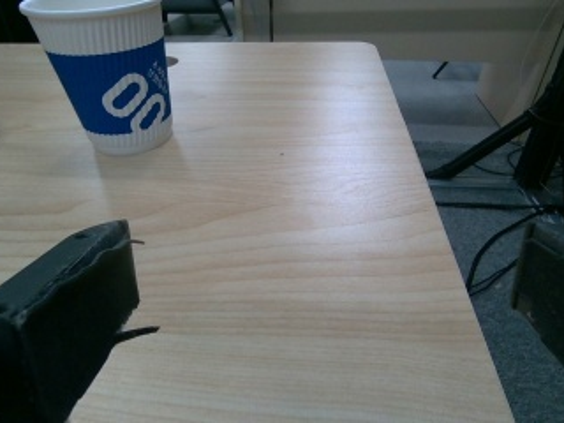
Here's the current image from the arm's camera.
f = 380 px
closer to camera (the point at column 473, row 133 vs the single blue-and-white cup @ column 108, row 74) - The single blue-and-white cup @ column 108, row 74
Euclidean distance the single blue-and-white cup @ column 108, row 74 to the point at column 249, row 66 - 21 centimetres
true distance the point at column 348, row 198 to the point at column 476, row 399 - 12 centimetres
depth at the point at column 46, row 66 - 43 centimetres
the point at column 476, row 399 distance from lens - 13 centimetres
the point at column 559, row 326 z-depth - 7 centimetres
